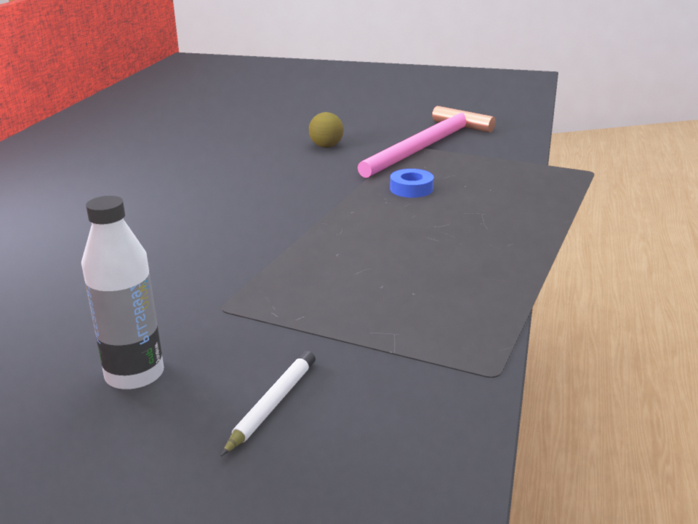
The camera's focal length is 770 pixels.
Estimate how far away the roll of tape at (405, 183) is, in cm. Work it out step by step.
True size ≈ 5.9 cm
Endpoints: (390, 183), (432, 183)
Size in the image = 432 − 390 = 42 px
Depth = focal length × true size ÷ size in the image = 770 × 5.9 ÷ 42 = 108.2 cm
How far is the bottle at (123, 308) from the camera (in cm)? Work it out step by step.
True size ≈ 17.8 cm
Endpoints: (102, 197), (138, 387)
Size in the image = √((138 − 102)² + (387 − 197)²) = 193 px
Depth = focal length × true size ÷ size in the image = 770 × 17.8 ÷ 193 = 71.0 cm
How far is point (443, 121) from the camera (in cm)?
129.2
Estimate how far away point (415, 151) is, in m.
1.223
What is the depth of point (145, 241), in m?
0.970
